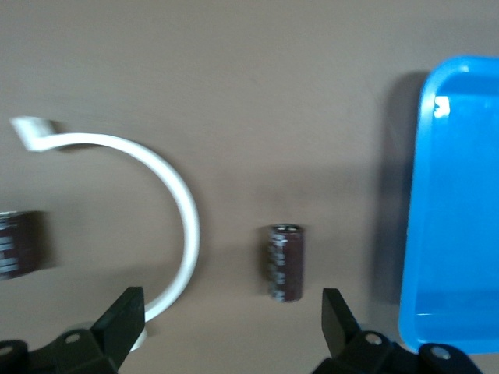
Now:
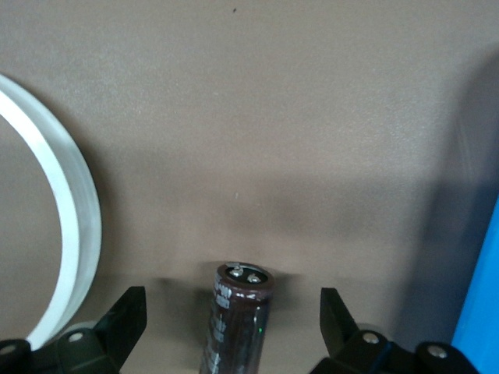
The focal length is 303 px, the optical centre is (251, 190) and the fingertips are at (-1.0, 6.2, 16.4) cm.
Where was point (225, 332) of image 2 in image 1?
[285, 259]
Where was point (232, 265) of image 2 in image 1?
[277, 225]
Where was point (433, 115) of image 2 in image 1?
[373, 119]
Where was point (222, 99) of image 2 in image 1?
[254, 131]
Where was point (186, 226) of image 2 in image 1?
[246, 208]
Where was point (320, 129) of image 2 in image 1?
[311, 138]
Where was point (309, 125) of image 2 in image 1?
[305, 137]
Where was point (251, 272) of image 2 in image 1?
[289, 226]
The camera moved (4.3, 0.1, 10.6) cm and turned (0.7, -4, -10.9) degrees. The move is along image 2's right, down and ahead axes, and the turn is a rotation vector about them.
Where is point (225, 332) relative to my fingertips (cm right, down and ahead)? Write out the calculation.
Match in image 1: (285, 259)
Lens distortion: small
Without the rotation = (285, 259) rotated by (-0.7, 4, 10.9) degrees = (292, 271)
Shift in x = 292 − 225 = 67 px
Pixels from centre = 292 − 251 = 41 px
Depth = (focal length × move right − pixels from centre × move ahead) ÷ shift = (303 × 4.3 − 41 × 10.6) ÷ 67 = (1302.9 − 434.6) ÷ 67 = 868.3 ÷ 67 = 13.0 cm
Right of the camera = (x − centre x) × depth ÷ focal length = (225 − 251) × 13.0 ÷ 303 = -1.1 cm
Down from the camera = (y − centre y) × depth ÷ focal length = (332 − 190) × 13.0 ÷ 303 = 6.1 cm
From the fingertips = (right, down, depth) − fingertips = (-1.1, 6.1, 13.0) − (-1.0, 6.2, 16.4) = (-0.1, -0.1, -3.4) cm
If I closed now, would that point be between the fingertips? maybe
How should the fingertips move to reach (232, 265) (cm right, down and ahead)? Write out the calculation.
Match in image 1: (277, 225)
Lens distortion: small
Without the rotation = (277, 225) rotated by (-0.7, 4, 10.9) degrees = (291, 235)
Shift in x = 291 − 232 = 59 px
Pixels from centre = 291 − 251 = 40 px
Depth = (focal length × move right − pixels from centre × move ahead) ÷ shift = (303 × 4.3 − 40 × 10.6) ÷ 59 = (1302.9 − 424) ÷ 59 = 878.9 ÷ 59 = 14.9 cm
Right of the camera = (x − centre x) × depth ÷ focal length = (232 − 251) × 14.9 ÷ 303 = -0.9 cm
Down from the camera = (y − centre y) × depth ÷ focal length = (265 − 190) × 14.9 ÷ 303 = 3.7 cm
From the fingertips = (right, down, depth) − fingertips = (-0.9, 3.7, 14.9) − (-1.0, 6.2, 16.4) = (0.1, -2.5, -1.5) cm
If I closed now, would that point be between the fingertips? no
